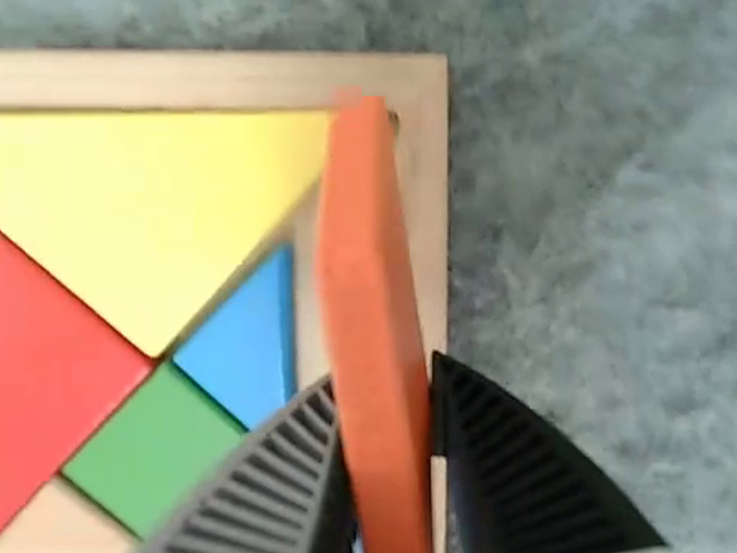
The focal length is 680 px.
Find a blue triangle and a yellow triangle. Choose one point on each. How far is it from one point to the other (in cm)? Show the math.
Blue triangle: pixel (240, 350), depth ≈ 14.3 cm
Yellow triangle: pixel (144, 199), depth ≈ 13.4 cm
Difference across the image ≈ 3.4 cm
Depth difference = 14.3 - 13.4 = 0.9 cm
Distance = √(difference across the image² + depth difference²) = √(3.4² + 0.9²) = 3.5 cm
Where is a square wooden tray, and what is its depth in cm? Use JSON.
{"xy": [424, 95], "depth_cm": 13.4}
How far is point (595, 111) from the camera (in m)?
0.141
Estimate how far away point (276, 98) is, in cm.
13.2
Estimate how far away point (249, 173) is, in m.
0.133
